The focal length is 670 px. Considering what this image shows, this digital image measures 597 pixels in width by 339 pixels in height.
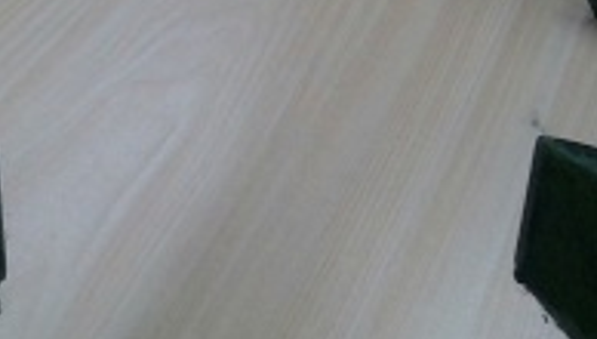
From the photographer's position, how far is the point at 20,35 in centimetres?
25.0

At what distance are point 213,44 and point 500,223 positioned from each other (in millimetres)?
128

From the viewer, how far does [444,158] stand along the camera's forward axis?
26.6cm

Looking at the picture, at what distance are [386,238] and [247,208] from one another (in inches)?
1.97

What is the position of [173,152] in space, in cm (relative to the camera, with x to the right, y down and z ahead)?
(-4.6, -0.6, 24.1)

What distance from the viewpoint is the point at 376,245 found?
0.793 feet

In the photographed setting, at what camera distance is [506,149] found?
0.901 ft

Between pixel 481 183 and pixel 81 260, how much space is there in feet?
0.492

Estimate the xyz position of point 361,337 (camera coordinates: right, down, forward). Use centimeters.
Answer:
(1.9, 5.4, 22.5)

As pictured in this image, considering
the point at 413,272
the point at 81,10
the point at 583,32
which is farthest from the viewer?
the point at 583,32

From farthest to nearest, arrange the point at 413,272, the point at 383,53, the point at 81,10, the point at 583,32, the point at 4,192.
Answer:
1. the point at 583,32
2. the point at 383,53
3. the point at 81,10
4. the point at 413,272
5. the point at 4,192

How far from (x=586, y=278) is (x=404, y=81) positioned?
0.197 meters

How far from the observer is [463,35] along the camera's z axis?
0.986 ft

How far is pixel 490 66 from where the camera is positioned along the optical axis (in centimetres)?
29.5

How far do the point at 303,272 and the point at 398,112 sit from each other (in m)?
0.080

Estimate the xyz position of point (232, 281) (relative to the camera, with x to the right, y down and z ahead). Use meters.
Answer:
(-0.023, 0.037, 0.223)

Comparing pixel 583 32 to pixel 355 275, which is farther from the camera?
pixel 583 32

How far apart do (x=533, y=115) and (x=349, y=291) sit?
0.115 meters

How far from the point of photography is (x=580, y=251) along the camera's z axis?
0.090 meters

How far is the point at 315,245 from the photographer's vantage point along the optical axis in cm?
23.7

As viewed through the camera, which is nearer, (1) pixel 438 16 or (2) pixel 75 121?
(2) pixel 75 121

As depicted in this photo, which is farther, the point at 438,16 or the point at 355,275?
the point at 438,16

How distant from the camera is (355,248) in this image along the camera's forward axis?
23.9 centimetres
